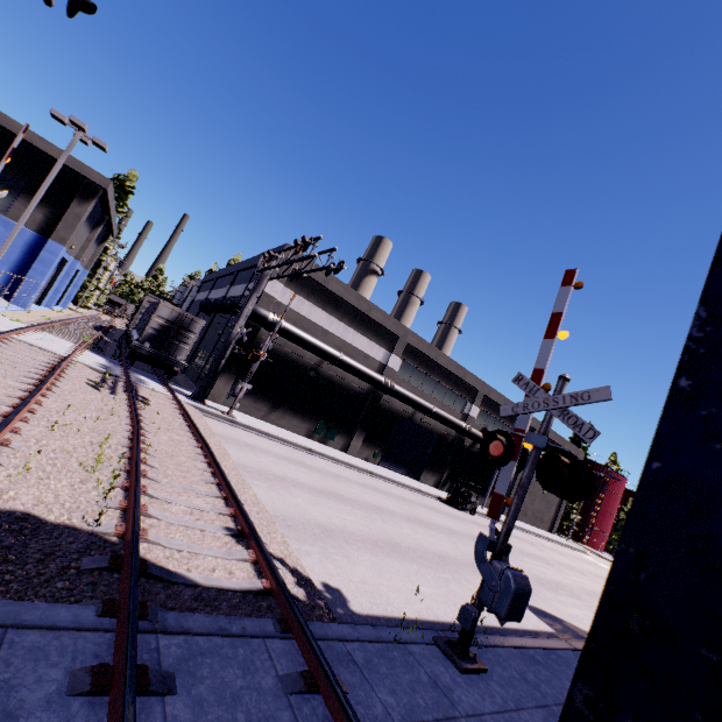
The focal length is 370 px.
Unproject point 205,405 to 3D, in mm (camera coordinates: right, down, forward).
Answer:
(-8236, 2379, 19773)

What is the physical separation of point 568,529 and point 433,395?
40.6 metres

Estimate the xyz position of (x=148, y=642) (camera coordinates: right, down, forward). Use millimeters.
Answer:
(-2115, 2797, 3725)

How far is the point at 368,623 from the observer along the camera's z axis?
6356mm

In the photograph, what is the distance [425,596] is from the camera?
8.84 m

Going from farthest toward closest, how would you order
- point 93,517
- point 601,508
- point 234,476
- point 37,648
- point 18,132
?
point 601,508 > point 18,132 > point 234,476 > point 93,517 > point 37,648

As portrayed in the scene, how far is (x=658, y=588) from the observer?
58cm

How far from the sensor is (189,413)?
15085mm

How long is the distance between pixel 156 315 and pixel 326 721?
20717mm

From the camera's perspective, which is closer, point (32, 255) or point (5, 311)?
point (5, 311)

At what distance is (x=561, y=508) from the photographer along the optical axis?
151 ft

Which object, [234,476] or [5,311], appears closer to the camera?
[234,476]

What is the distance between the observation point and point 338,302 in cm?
2651

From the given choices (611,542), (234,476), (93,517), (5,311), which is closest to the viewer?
(93,517)

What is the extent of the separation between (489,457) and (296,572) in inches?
164

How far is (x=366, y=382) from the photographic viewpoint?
27.4m

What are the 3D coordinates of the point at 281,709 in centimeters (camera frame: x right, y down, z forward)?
(-78, 341, 366)

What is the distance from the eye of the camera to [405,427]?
1247 inches

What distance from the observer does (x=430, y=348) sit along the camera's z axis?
31308 millimetres

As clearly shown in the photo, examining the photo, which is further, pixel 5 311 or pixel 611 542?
pixel 611 542

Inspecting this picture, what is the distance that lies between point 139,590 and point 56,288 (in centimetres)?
3989

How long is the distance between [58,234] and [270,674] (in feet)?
105

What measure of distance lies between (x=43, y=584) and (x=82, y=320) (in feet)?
127
